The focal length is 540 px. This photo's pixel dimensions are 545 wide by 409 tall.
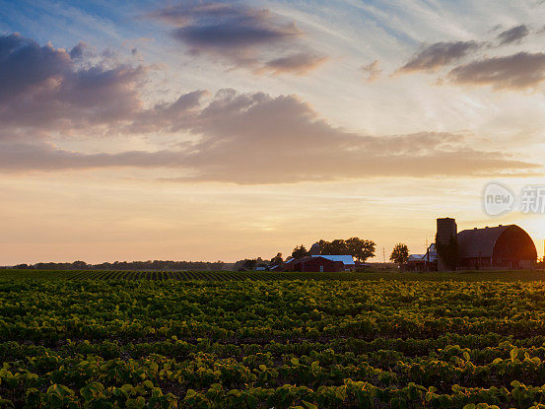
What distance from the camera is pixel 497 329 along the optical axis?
21.8 meters

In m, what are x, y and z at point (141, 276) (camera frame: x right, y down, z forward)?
(-16.57, 9.18, 69.92)

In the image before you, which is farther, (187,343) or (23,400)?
(187,343)

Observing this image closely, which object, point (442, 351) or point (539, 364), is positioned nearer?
point (539, 364)

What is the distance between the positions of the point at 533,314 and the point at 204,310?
15861 millimetres

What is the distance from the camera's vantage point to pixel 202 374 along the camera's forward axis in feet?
38.6

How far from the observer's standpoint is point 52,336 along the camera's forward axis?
21.3 meters

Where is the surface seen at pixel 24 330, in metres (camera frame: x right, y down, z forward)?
(-9.71, 4.96, 21.90)

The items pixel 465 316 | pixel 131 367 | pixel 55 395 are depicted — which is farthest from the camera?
pixel 465 316

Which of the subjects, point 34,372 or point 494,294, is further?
point 494,294

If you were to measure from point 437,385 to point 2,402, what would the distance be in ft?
31.0

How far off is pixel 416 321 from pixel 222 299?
1484cm

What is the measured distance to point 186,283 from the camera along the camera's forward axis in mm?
48558

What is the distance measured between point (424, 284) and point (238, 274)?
36435 mm

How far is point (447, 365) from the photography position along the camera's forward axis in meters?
11.9

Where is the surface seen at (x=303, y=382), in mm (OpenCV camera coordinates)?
(708, 4080, 12321)

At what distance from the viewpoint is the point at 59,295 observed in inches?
1471

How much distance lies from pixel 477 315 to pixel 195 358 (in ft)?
50.5

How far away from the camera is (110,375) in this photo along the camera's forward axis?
11502 mm

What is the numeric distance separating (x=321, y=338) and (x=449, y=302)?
40.6 ft

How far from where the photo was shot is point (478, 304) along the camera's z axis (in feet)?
99.9

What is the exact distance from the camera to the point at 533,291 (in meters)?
36.3

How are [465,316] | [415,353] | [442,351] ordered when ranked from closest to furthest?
[442,351] → [415,353] → [465,316]
